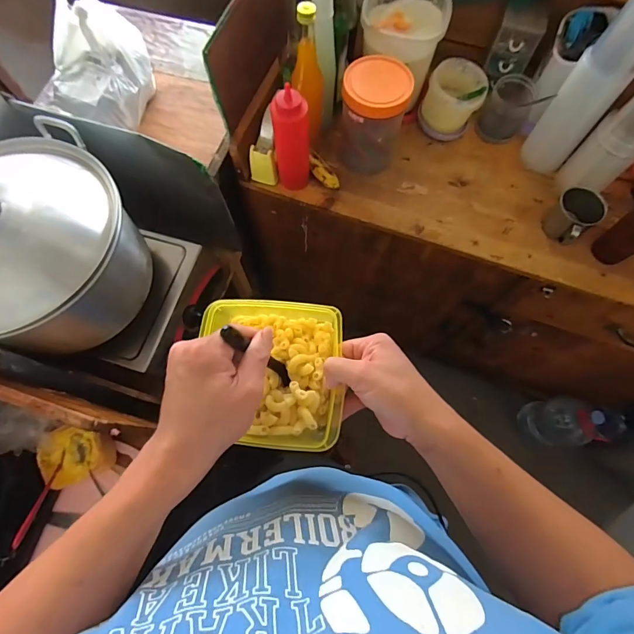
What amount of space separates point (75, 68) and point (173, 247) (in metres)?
0.467

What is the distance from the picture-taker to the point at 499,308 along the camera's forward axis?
0.952 m

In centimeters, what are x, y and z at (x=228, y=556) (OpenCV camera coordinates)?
(-7.0, 18.9, 30.1)

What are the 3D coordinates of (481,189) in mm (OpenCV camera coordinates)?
(353, -275, 819)

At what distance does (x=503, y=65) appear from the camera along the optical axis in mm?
839

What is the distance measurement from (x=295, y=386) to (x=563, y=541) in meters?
0.246

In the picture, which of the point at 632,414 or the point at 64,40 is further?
the point at 632,414

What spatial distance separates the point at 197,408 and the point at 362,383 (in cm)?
13.4

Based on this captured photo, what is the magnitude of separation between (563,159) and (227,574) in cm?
94.8

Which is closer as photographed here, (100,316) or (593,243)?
(100,316)

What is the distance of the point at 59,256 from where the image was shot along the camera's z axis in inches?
20.74

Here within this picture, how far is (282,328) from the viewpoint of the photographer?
1.336 ft

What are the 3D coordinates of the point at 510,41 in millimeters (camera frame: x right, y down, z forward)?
(406, -577, 797)

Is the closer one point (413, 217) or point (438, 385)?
point (413, 217)

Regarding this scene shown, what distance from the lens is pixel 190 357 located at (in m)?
0.289

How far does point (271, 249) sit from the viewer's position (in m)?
1.091

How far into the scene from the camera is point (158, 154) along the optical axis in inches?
25.40

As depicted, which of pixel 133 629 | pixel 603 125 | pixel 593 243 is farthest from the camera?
pixel 593 243

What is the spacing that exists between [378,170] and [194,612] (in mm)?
807

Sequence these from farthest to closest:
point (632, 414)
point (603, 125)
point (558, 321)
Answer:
point (632, 414)
point (558, 321)
point (603, 125)

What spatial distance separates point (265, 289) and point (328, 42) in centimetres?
69.7

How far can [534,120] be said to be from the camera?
0.827m

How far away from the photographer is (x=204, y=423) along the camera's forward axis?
0.285 m
